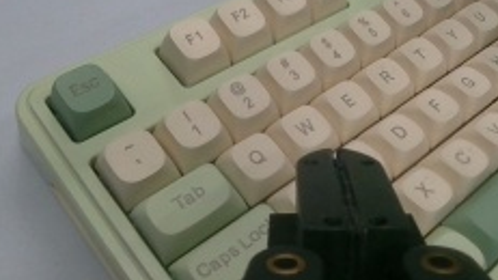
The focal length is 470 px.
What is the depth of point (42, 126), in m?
0.138
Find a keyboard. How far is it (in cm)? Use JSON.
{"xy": [391, 57], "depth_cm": 17.0}
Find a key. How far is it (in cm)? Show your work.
Position in the image: (190, 210)
Opposite edges: (146, 239), (228, 182)
Span in pixels = √((228 − 146)² + (239 − 182)²) = 100 px
True span ≈ 2.6 cm
Distance from the camera = focal length × true span / span in pixels = 470 × 2.6 / 100 = 12.2 cm
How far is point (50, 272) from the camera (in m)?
0.143
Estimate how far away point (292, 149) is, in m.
0.141
